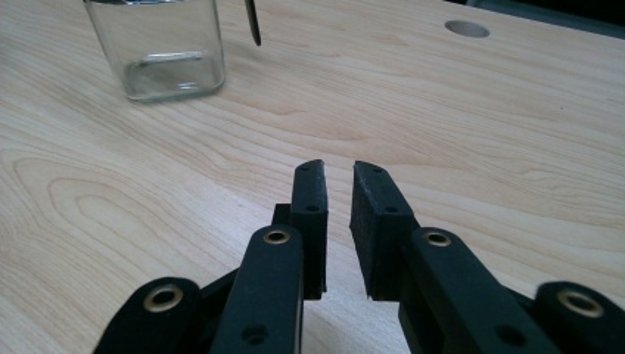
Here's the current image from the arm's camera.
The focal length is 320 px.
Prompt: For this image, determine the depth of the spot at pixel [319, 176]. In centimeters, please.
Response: roughly 9.4 cm

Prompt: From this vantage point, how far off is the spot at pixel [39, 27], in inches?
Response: roughly 11.4 in

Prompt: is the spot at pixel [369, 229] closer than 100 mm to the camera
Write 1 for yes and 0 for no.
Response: 1

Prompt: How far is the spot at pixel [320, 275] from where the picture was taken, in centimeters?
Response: roughly 7.9 cm

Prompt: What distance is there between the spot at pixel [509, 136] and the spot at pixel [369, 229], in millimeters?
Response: roughly 182 mm

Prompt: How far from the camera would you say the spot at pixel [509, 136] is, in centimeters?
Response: roughly 21.5 cm

